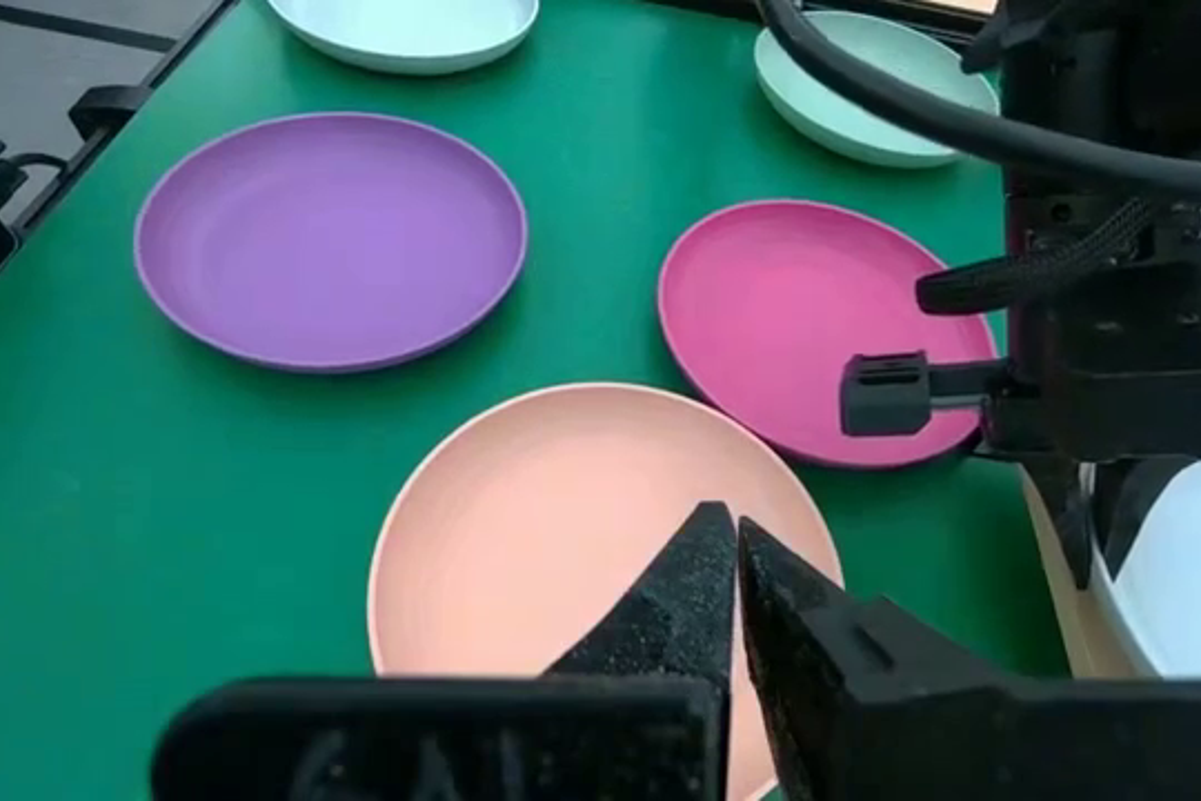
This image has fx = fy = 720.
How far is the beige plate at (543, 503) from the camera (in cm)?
31.0
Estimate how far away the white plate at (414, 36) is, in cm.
47.9
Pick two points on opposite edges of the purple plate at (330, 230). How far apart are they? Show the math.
Actual size ≈ 18.7 cm
Edge pixels: (136, 242), (525, 242)
Size in the image = 525 - 136 = 389 px
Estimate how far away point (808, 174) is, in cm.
50.9
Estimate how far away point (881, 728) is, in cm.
5.2
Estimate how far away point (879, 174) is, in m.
0.522
